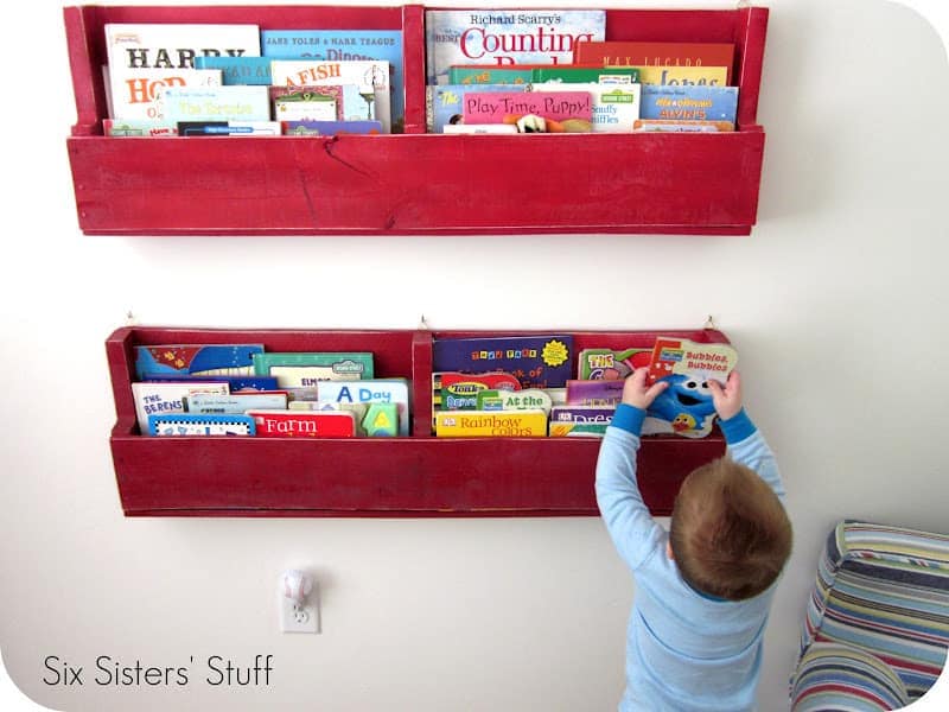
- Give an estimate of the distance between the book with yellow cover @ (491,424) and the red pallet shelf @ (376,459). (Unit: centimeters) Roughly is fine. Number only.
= 19
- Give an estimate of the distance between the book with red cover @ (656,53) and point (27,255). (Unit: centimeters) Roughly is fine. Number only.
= 105
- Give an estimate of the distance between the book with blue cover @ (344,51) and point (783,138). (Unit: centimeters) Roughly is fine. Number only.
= 70
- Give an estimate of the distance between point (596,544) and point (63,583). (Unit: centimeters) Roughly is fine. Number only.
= 95
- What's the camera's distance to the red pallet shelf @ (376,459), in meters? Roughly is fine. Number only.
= 1.95
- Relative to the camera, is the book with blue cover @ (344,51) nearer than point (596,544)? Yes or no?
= yes
